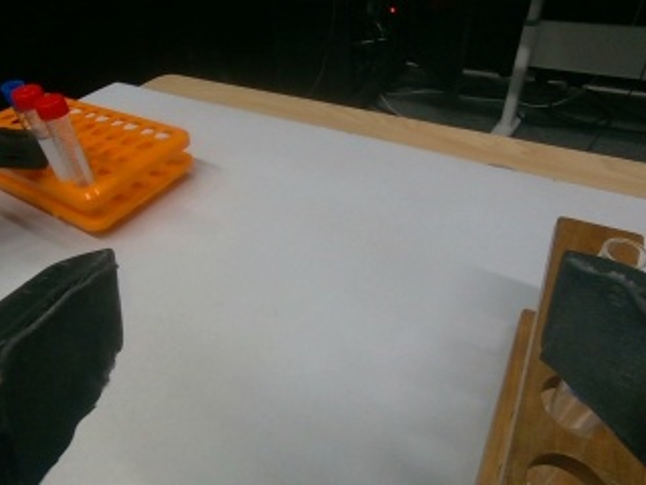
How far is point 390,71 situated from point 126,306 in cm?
195.3

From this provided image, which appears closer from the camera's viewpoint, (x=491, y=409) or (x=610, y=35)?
(x=491, y=409)

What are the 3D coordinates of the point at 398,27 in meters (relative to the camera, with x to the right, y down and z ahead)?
(0.329, -0.949, 1.962)

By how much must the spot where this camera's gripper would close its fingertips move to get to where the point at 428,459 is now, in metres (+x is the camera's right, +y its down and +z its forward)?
(0.053, 0.101, 0.108)

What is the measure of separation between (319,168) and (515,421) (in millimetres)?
313

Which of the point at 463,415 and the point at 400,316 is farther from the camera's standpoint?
the point at 400,316

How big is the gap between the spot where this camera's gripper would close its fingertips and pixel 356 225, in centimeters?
24.9

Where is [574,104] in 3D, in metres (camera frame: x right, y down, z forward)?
(0.997, -0.552, 1.830)

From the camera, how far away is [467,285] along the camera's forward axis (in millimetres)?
307

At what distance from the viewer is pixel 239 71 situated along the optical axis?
1664 millimetres

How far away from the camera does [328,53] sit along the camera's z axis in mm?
1550

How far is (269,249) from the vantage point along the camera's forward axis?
0.342 metres

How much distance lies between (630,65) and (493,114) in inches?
18.44

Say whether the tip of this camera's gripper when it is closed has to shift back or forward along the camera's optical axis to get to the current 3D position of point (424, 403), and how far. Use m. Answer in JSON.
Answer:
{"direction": "forward", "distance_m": 0.130}

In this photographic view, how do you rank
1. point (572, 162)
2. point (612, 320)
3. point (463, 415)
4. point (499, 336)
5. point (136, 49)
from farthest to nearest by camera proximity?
point (136, 49) → point (572, 162) → point (499, 336) → point (463, 415) → point (612, 320)

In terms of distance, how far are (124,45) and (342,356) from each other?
142.6 centimetres

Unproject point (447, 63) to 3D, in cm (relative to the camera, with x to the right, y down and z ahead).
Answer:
(46.1, -67.1, 168.5)

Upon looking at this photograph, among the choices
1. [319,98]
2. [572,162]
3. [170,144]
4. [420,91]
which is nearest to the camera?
[170,144]

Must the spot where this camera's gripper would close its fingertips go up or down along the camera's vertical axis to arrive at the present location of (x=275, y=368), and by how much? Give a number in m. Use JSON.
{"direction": "down", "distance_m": 0.069}

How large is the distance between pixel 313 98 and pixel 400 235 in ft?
4.646

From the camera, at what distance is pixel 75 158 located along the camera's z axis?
317 millimetres

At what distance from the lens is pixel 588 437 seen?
0.142 metres

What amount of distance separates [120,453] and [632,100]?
7.164ft

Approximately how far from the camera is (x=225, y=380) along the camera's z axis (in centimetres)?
25.5

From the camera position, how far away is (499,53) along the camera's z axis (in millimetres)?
1965

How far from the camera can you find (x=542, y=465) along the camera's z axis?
140mm
